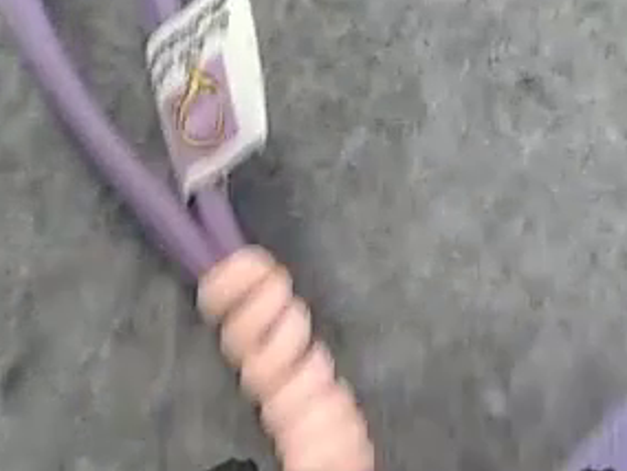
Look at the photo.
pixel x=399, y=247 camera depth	178mm
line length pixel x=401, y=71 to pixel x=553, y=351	57mm
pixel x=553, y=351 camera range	177mm
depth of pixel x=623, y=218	180mm
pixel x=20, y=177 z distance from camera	178mm
